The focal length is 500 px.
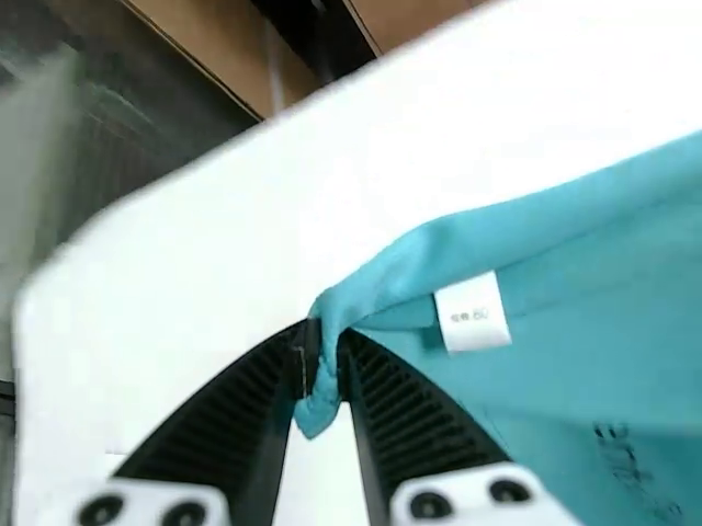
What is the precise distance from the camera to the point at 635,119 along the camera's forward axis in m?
0.308

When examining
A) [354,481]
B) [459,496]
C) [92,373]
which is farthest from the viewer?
[92,373]

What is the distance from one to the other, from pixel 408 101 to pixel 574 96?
0.115 metres

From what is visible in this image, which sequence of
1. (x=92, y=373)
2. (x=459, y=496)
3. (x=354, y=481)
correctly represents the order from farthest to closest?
(x=92, y=373)
(x=354, y=481)
(x=459, y=496)

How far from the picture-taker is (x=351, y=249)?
1.182 ft

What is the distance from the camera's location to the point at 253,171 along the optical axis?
425 millimetres

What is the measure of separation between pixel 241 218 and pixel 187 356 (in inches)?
4.64

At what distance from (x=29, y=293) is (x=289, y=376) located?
479 millimetres

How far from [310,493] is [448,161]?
23.8 cm

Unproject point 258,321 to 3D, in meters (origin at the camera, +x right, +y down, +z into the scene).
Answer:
(-0.060, 0.048, 0.370)

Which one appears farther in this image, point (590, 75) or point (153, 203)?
point (153, 203)

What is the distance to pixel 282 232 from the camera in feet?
1.280

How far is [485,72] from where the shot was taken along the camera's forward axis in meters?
0.362

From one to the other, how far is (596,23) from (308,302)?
276 mm

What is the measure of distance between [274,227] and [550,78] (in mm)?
224

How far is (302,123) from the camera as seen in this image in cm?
42.0

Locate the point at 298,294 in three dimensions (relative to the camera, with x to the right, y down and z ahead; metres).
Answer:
(-0.030, 0.028, 0.365)

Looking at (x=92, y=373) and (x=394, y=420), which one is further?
(x=92, y=373)

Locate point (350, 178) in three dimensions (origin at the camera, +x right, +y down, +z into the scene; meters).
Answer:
(0.008, -0.060, 0.382)

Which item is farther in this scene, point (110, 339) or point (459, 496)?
point (110, 339)

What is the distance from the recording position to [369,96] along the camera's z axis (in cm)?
40.0

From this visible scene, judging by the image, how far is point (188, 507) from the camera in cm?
7.1

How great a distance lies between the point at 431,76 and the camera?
381mm
